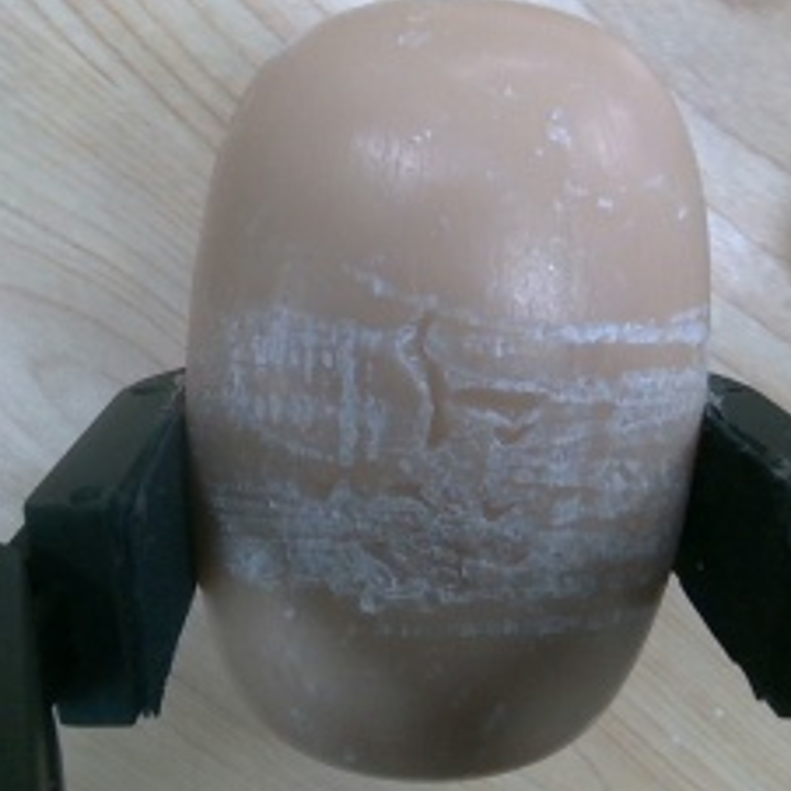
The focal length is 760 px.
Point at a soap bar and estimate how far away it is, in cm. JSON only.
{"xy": [446, 320], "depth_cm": 6.0}
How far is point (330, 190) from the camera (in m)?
0.063
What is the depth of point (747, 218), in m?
0.121
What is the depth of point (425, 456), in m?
0.063
